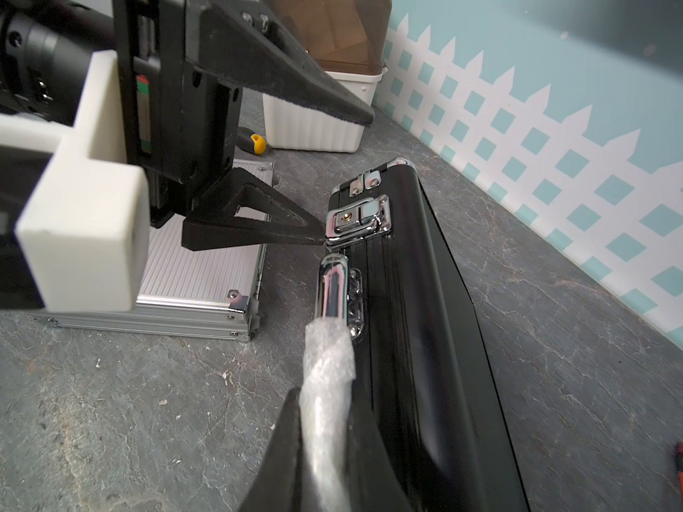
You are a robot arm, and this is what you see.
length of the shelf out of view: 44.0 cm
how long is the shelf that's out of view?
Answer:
44.0 cm
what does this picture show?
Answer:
it shows a black gripper at the latch of a black case, with a silver case beside it on a grey surface.
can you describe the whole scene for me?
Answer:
a black gripper is reaching toward a shiny metal latch on a black case, which has a handle partly covered in clear plastic wrap. a silver case lies next to it on a grey stone-look surface, with a white ribbed container with a brown see-through top further back. the wall behind is light blue with a white picket fence pattern.
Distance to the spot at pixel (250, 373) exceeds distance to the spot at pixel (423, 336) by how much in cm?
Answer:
16.3 centimeters
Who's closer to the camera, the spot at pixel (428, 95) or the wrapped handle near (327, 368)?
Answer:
The wrapped handle near (327, 368)
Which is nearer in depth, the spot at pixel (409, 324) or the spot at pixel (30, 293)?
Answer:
The spot at pixel (30, 293)
